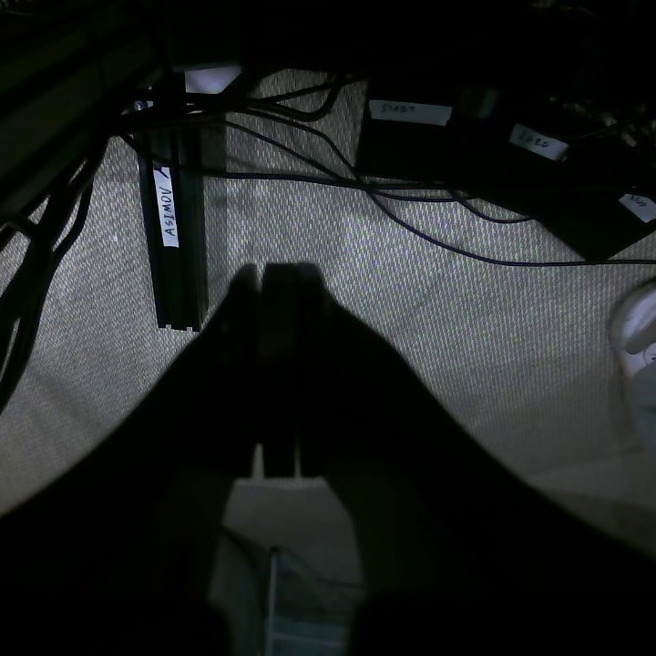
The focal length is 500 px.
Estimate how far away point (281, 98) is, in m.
0.555
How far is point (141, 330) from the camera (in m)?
0.788
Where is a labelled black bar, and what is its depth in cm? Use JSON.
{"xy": [172, 238], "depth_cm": 64.6}
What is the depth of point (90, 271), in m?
0.722
